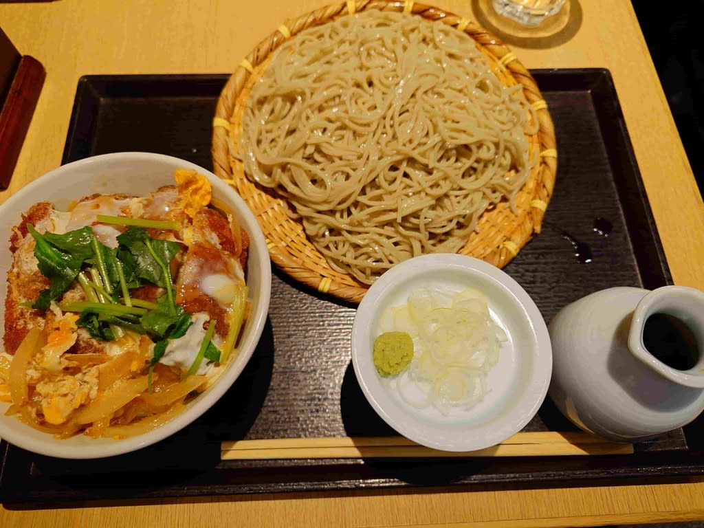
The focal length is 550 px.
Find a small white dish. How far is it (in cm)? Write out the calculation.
Position in the image: (502, 379)
Endpoints: (387, 271), (522, 427)
Size in the image = √((522 − 387)² + (427 − 271)²) = 206 px
Actual size ≈ 10.4 cm
Distance = focal length × actual size / size in the image = 550 × 10.4 / 206 = 27.8 cm
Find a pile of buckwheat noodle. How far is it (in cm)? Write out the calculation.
Position in the image: (385, 138)
Endpoints: (243, 119), (531, 161)
Size in the image = √((531 − 243)² + (161 − 119)²) = 291 px
Actual size ≈ 18.3 cm
Distance = focal length × actual size / size in the image = 550 × 18.3 / 291 = 34.6 cm
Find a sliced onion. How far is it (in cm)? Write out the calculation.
Position in the image: (445, 347)
Endpoints: (444, 291), (447, 412)
Size in the image = √((447 − 444)² + (412 − 291)²) = 121 px
Actual size ≈ 6.2 cm
Distance = focal length × actual size / size in the image = 550 × 6.2 / 121 = 28.2 cm
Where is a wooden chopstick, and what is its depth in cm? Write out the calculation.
Position in the image: (417, 450)
Endpoints: (221, 450), (632, 445)
Size in the image = √((632 − 221)² + (450 − 445)²) = 411 px
Actual size ≈ 21.8 cm
Distance = focal length × actual size / size in the image = 550 × 21.8 / 411 = 29.2 cm
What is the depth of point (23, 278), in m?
0.27
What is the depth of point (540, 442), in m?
0.30
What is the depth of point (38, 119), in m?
0.39
